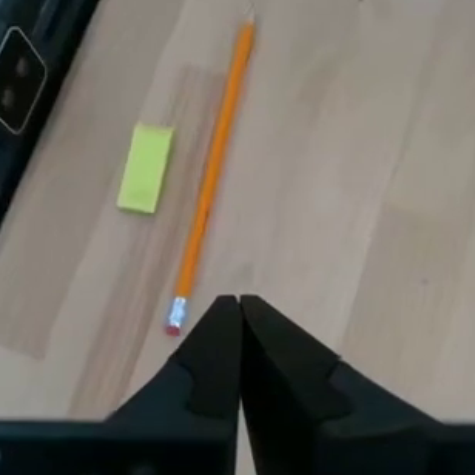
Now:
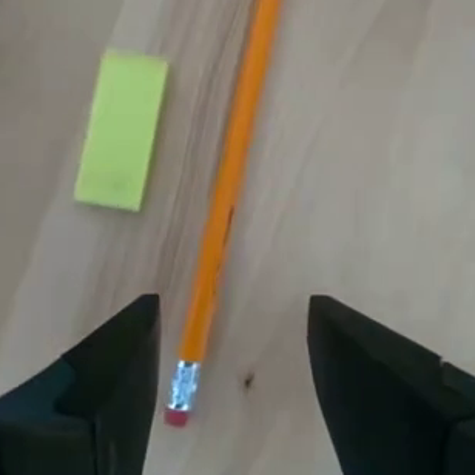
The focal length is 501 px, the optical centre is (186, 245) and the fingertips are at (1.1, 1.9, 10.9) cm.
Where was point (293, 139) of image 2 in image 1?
[244, 172]
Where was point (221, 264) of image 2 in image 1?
[201, 242]
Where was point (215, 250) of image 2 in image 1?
[197, 235]
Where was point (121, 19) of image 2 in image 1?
[146, 101]
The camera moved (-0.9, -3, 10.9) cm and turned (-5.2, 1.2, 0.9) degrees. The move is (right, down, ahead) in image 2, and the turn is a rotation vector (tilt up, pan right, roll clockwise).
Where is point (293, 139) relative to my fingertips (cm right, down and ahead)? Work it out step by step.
In image 1: (244, 172)
Lens distortion: small
With the camera's turn undone = (244, 172) rotated by (5.2, -1.2, -0.9) degrees = (233, 124)
Shift in x = 233 - 293 = -60 px
Pixels from centre = 233 - 186 = 47 px
Depth = (focal length * move right - pixels from centre * move ahead) / shift = (501 * (-0.9) - 47 * 10.9) / (-60) = (-450.9 - 512.3) / (-60) = -963.2 / (-60) = 16.1 cm
Right of the camera = (x - centre x) * depth / focal length = (293 - 186) * 16.1 / 501 = 3.4 cm
Down from the camera = (y - centre y) * depth / focal length = (139 - 245) * 16.1 / 501 = -3.4 cm
Offset = (right, down, depth) - fingertips = (3.4, -3.4, 16.1) - (1.1, 1.9, 10.9) = (2.3, -5.3, 5.2) cm
Between the fingers? no
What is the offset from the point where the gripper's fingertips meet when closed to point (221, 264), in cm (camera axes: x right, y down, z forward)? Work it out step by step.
In image 1: (201, 242)
Lens distortion: small
With the camera's turn undone = (201, 242) rotated by (5.2, -1.2, -0.9) degrees = (190, 196)
Shift in y = 196 - 264 = -68 px
Pixels from centre = 196 - 245 = -49 px
Depth = (focal length * move down - pixels from centre * move ahead) / shift = (501 * (-3) - (-49) * 10.9) / (-68) = (-1503 - (-534.1)) / (-68) = -968.9 / (-68) = 14.2 cm
Right of the camera = (x - centre x) * depth / focal length = (221 - 186) * 14.2 / 501 = 1.0 cm
Down from the camera = (y - centre y) * depth / focal length = (264 - 245) * 14.2 / 501 = 0.5 cm
Offset = (right, down, depth) - fingertips = (1.0, 0.5, 14.2) - (1.1, 1.9, 10.9) = (-0.1, -1.4, 3.3) cm
Between the fingers? no
